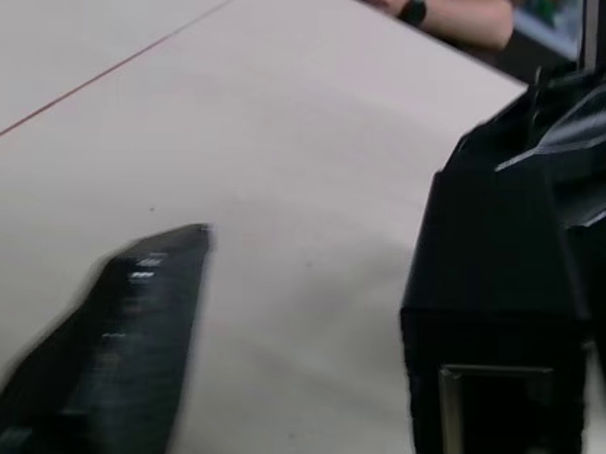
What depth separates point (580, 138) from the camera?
102mm

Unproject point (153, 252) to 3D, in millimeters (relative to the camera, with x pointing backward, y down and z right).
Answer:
(-84, 4, -21)

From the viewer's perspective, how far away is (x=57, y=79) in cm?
29.6

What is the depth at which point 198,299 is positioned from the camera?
0.311ft

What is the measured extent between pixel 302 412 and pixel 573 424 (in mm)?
143

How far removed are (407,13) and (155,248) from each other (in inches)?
32.37

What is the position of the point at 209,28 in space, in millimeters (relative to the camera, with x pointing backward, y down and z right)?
(-432, -151, -71)

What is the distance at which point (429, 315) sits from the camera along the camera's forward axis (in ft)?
0.203

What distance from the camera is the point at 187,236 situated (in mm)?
93

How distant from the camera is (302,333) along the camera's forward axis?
0.224 metres

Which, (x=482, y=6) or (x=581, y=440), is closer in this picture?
(x=581, y=440)

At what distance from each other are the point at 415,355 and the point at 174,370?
1.38 inches

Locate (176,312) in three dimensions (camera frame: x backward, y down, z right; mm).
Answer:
(-83, 12, -18)

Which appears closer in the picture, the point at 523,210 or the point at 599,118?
the point at 523,210

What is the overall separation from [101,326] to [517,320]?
4.7 centimetres

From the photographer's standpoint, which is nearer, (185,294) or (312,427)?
(185,294)

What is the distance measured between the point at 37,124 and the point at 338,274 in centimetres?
15.1

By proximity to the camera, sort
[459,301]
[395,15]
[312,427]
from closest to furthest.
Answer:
[459,301] < [312,427] < [395,15]

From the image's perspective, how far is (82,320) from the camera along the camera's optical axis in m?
0.070

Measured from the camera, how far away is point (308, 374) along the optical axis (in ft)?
0.688

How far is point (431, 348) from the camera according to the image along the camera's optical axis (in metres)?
0.063

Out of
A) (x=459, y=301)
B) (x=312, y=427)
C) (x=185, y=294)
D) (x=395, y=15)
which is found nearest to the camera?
(x=459, y=301)

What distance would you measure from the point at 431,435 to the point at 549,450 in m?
0.013
